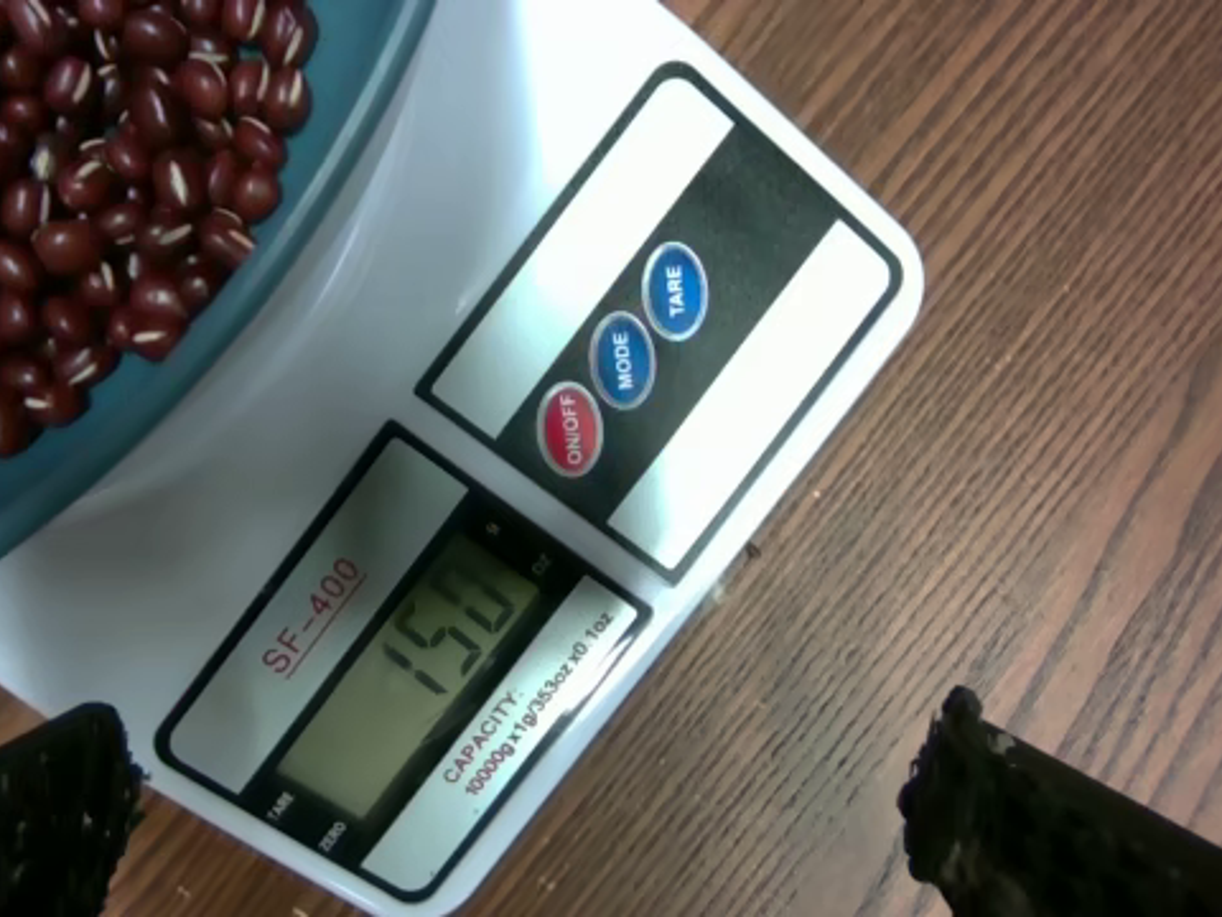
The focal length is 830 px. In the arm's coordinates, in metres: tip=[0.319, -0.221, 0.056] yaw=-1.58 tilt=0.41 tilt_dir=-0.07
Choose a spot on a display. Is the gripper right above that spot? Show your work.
Display: at (467, 602)
Spot straight below the gripper: (528, 644)
Gap right in the image ≈ -0.010 m
Gap up in the image ≈ 0.008 m
Image right, in the arm's axes = (cos(yaw), sin(yaw)) = (cos(-1.58), sin(-1.58)) = (-0.009, -1.000)
Image up, in the arm's axes = (-sin(yaw), cos(yaw)) = (1.000, -0.009)
Move = gap right · image right + gap up · image up = -0.010 · (-0.009, -1.000) + 0.008 · (1.000, -0.009) = (0.008, 0.010) m
Goal = tip + move = (0.319, -0.221) + (0.008, 0.010) = (0.327, -0.211) m
Length of the move = √(0.008² + 0.010²) = 0.013 m
Lined up (within 0.02 m)? 0.013 < 0.02, so yes
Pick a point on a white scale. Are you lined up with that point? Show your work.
White scale: at (365, 589)
Spot straight below the gripper: (528, 644)
Gap right in the image ≈ -0.027 m
Gap up in the image ≈ 0.011 m
Image right, in the arm's axes = (cos(yaw), sin(yaw)) = (cos(-1.58), sin(-1.58)) = (-0.009, -1.000)
Image up, in the arm's axes = (-sin(yaw), cos(yaw)) = (1.000, -0.009)
Move = gap right · image right + gap up · image up = -0.027 · (-0.009, -1.000) + 0.011 · (1.000, -0.009) = (0.011, 0.027) m
Goal = tip + move = (0.319, -0.221) + (0.011, 0.027) = (0.330, -0.194) m
Length of the move = √(0.011² + 0.027²) = 0.029 m
Lined up (within 0.02 m)? 0.029 ≥ 0.02, so no
